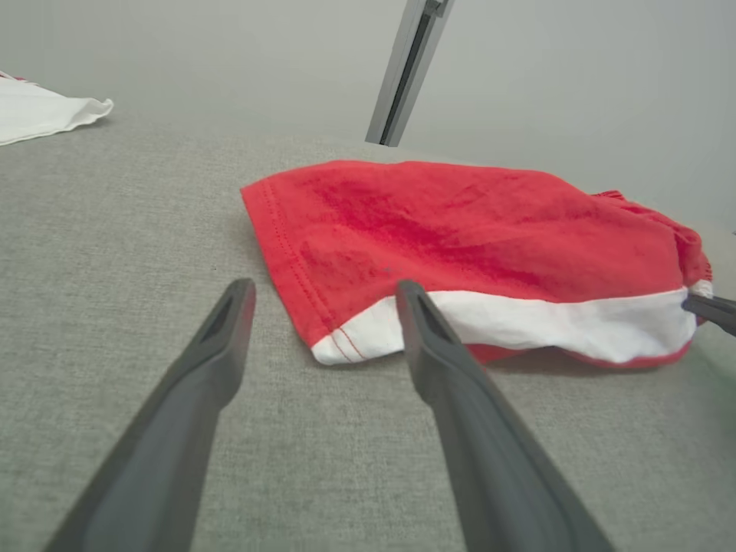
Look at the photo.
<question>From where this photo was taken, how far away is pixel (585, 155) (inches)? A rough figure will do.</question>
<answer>Approximately 32 in.</answer>
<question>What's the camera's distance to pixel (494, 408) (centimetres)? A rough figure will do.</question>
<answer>Approximately 7 cm.</answer>
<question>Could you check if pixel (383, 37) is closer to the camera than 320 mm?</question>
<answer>No.</answer>
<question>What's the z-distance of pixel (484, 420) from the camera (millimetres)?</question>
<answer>Approximately 67 mm.</answer>
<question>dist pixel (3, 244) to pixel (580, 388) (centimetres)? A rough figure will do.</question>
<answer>Approximately 31 cm.</answer>
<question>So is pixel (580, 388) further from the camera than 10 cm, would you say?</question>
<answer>Yes.</answer>
